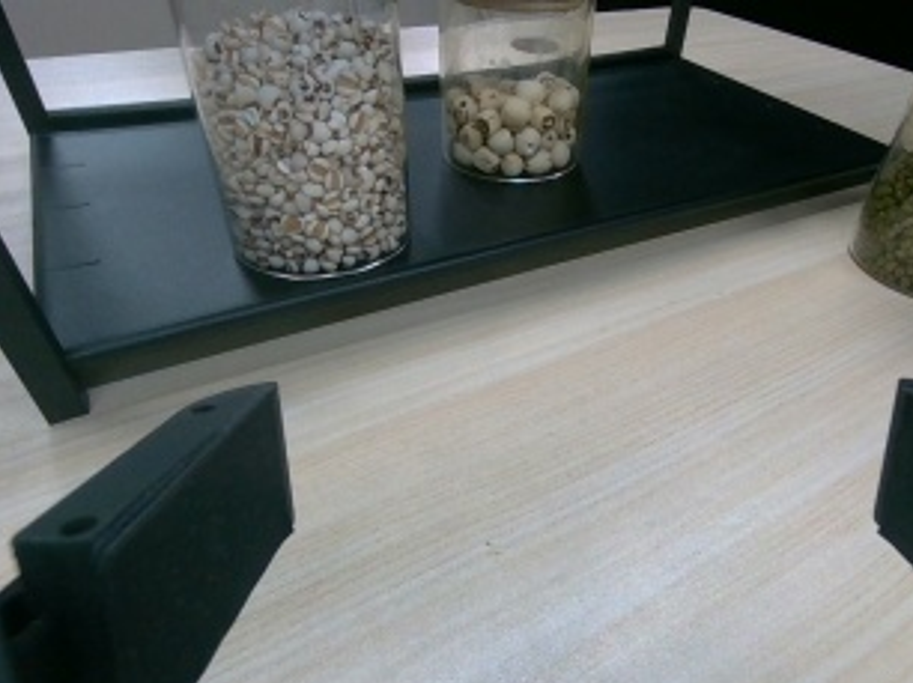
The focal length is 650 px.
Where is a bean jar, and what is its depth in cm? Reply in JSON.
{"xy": [514, 43], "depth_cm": 27.9}
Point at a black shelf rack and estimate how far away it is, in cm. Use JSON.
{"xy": [705, 153], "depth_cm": 36.1}
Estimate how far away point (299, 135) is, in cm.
19.9
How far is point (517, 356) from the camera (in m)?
0.23
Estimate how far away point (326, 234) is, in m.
0.22
